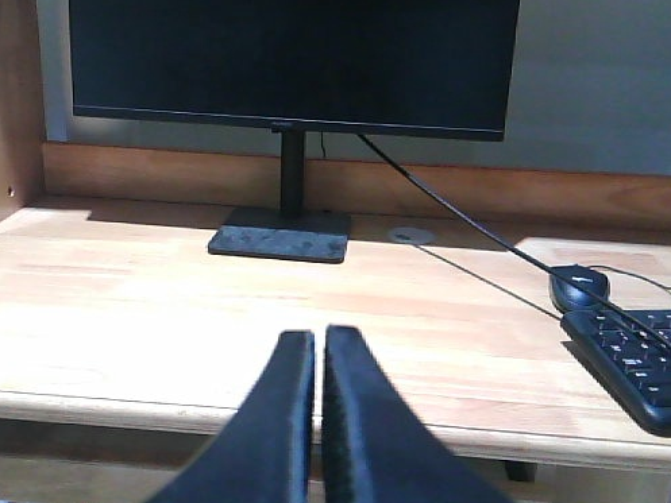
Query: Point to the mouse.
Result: (578, 287)
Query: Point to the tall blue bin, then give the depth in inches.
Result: Not in the image
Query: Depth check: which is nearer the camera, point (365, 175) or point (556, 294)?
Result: Point (556, 294)
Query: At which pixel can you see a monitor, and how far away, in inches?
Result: (293, 18), 30.9 inches
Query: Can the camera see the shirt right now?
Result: No
